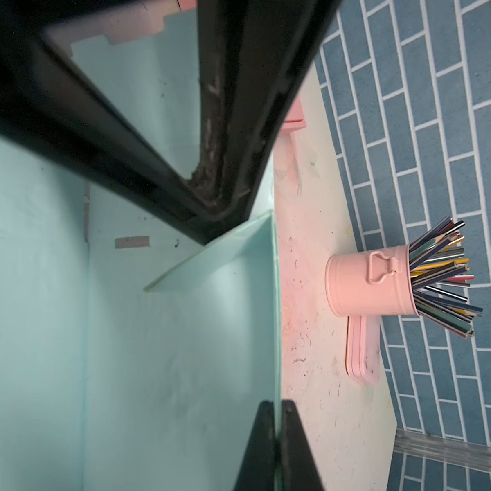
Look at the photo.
The breadth of the pink pencil cup near (366,278) is about 0.114 metres.
The distance between the camera and the pink pencil cup near (366,278) comes out to 0.381 metres.
